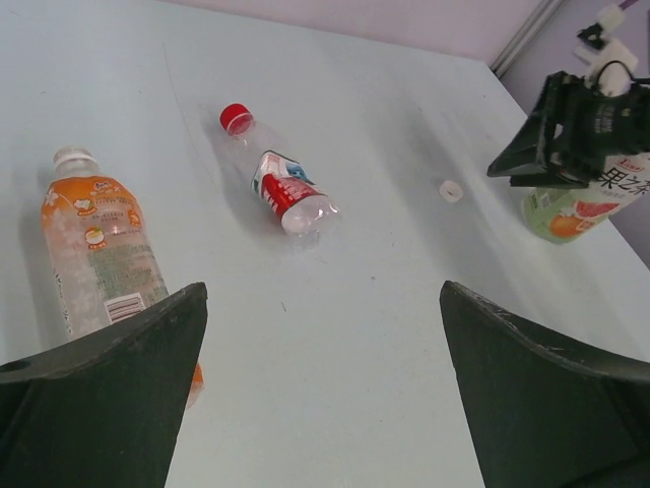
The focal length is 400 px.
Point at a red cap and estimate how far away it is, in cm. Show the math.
Location: (234, 112)
Opposite edges: (224, 129), (246, 108)
Size in pixels = sqrt((246 - 224)^2 + (129 - 108)^2) = 30 px
Physical size ≈ 3.2 cm
Depth = focal length * physical size / size in pixels = 400 * 3.2 / 30 = 42.7 cm
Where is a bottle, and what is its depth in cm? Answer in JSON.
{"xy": [306, 210], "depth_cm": 36.9}
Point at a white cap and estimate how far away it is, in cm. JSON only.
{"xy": [68, 153], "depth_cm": 30.8}
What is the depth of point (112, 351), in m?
0.09
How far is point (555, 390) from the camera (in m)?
0.08
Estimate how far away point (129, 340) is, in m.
0.09
